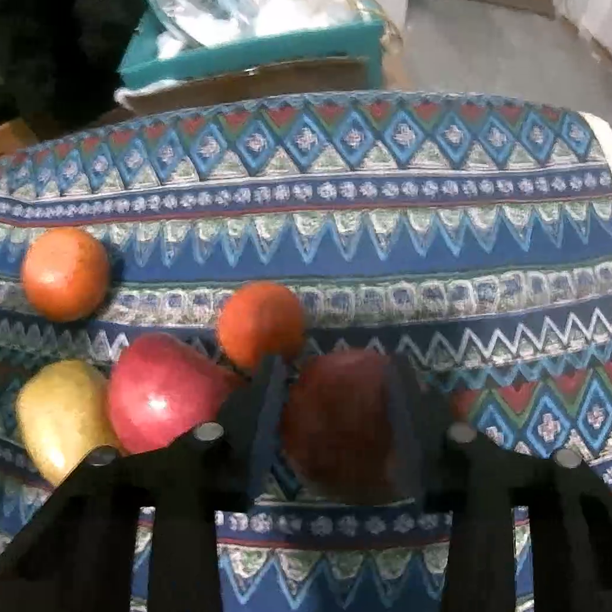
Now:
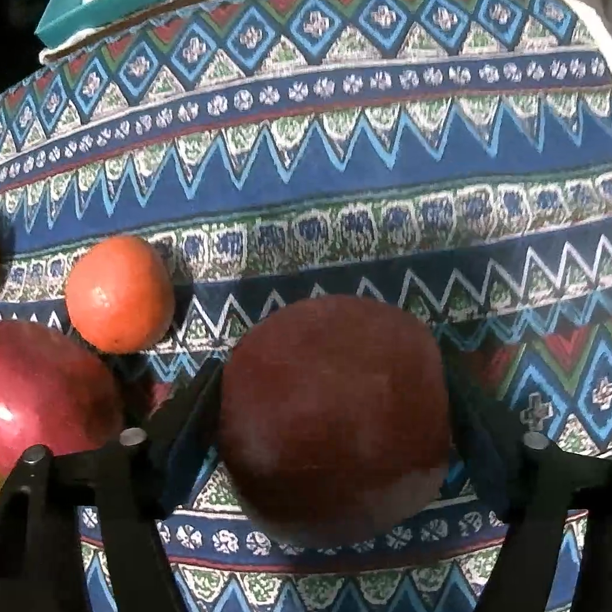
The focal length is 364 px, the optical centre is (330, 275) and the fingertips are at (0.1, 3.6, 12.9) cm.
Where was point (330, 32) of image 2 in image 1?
[415, 142]
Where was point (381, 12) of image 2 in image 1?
[452, 130]
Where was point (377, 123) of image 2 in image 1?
[447, 221]
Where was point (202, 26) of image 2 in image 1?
[312, 118]
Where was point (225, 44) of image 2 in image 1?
[333, 140]
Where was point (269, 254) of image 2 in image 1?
[371, 311]
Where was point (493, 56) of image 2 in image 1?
[529, 172]
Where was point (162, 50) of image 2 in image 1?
[277, 132]
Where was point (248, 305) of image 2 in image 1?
[354, 346]
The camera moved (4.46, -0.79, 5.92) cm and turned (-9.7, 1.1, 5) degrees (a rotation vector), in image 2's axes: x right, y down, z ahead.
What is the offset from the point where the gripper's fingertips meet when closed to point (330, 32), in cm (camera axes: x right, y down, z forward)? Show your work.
Match in image 1: (415, 142)
Lens distortion: too large to triangulate
Depth by eye: about 16.1 cm
Right of the camera: about 0.0 cm
Down from the camera: about -12.9 cm
Offset = (right, down, depth) - fingertips = (0.0, -12.9, 16.1) - (0.1, 3.6, 12.9) = (-0.1, -16.5, 3.2) cm
Between the fingers? no
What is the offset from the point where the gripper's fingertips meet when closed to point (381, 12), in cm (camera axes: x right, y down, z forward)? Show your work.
Match in image 1: (452, 130)
Lens distortion: too large to triangulate
Depth by eye: about 15.9 cm
Right of the camera: about 2.8 cm
Down from the camera: about -14.4 cm
Offset = (right, down, depth) - fingertips = (2.8, -14.4, 15.9) - (0.1, 3.6, 12.9) = (2.7, -18.0, 3.0) cm
Between the fingers? no
